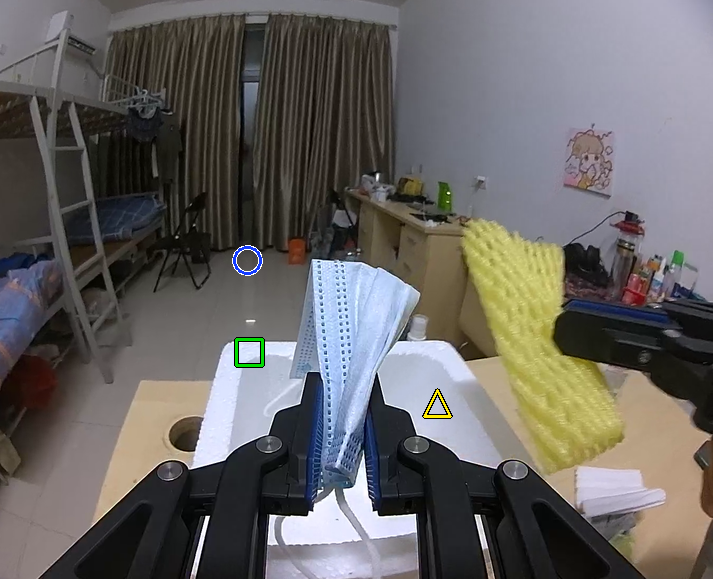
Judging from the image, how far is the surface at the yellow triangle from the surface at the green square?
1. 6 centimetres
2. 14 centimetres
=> 2
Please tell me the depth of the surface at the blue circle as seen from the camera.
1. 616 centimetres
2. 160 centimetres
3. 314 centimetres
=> 3
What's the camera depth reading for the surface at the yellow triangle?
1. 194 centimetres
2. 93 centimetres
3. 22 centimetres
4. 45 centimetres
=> 3
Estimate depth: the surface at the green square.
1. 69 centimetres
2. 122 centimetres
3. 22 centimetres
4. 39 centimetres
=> 3
